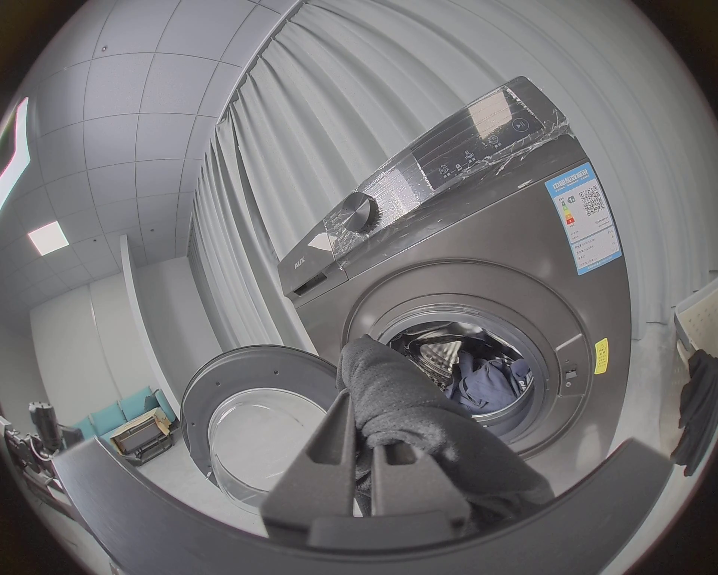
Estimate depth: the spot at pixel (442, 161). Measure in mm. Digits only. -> 198
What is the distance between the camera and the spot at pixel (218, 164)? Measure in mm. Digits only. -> 1364
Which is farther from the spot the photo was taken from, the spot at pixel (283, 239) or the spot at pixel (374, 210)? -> spot at pixel (283, 239)
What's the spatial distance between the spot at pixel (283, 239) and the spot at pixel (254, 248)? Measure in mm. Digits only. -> 350
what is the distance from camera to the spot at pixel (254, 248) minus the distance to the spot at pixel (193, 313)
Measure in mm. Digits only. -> -1685
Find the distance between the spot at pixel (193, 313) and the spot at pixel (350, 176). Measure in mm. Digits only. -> 3981
